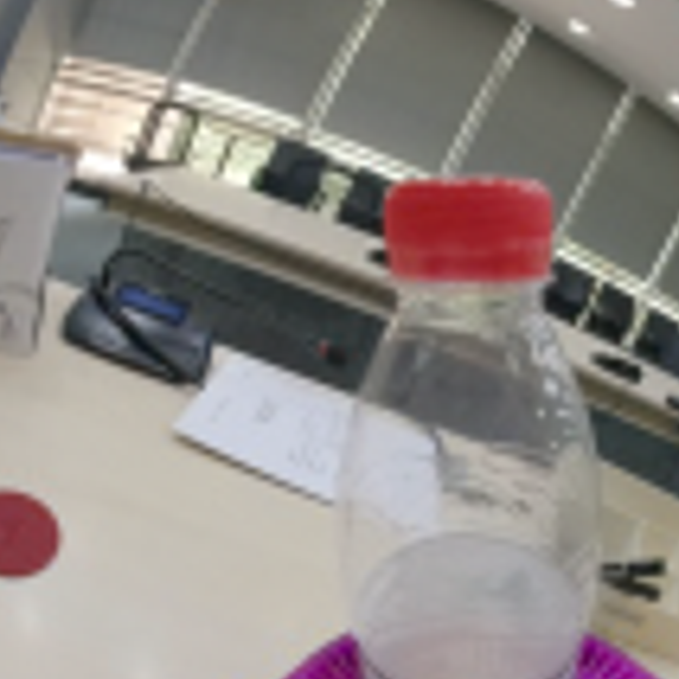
The estimated depth of the red coaster at 9,534 from the camera is 1.1 ft.
The estimated depth of the table at 137,598 from the camera is 1.2 ft.
The estimated depth of the surface at 592,317 from the camera is 17.9 ft.
